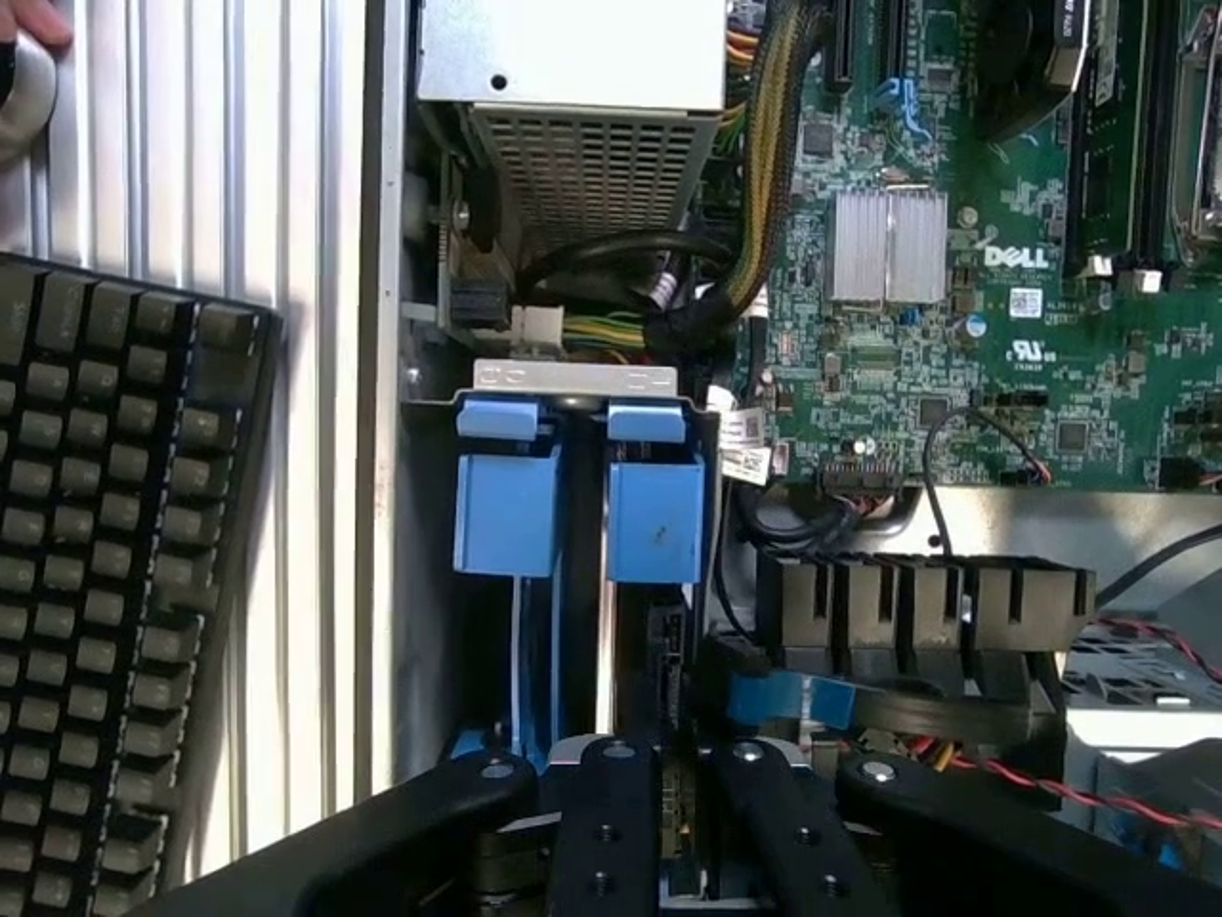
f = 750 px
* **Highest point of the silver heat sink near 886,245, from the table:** 25 mm
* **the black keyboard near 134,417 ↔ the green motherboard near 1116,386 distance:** 391 mm
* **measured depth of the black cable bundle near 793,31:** 217 mm
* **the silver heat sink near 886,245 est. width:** 45 mm
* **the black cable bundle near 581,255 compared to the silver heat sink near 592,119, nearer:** The silver heat sink
